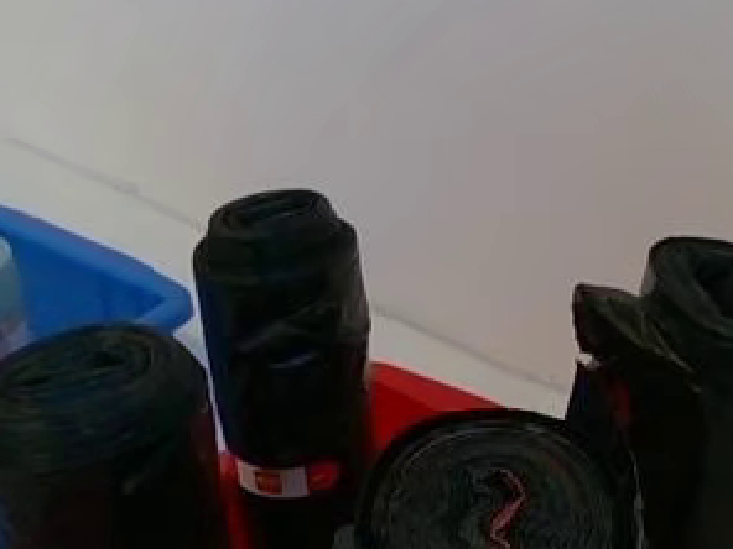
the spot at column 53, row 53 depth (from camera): 62.7cm
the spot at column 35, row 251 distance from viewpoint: 44.1cm
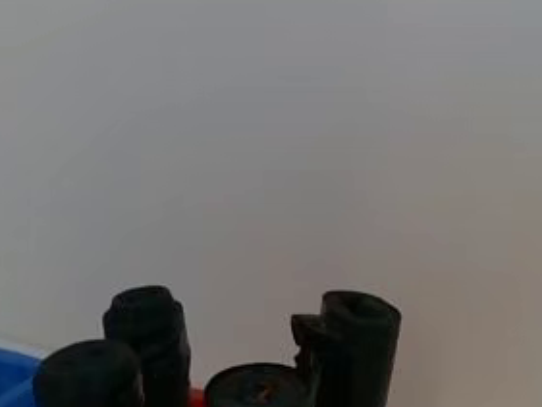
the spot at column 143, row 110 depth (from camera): 57.3cm
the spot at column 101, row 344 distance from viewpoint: 34.6cm
